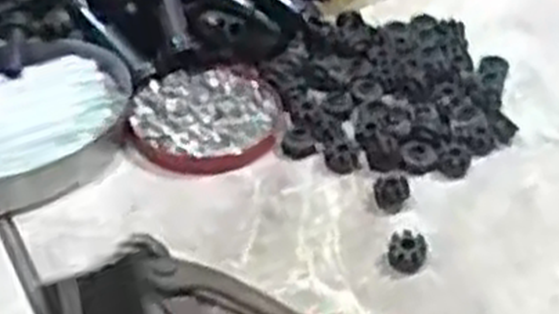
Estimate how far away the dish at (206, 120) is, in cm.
55.1
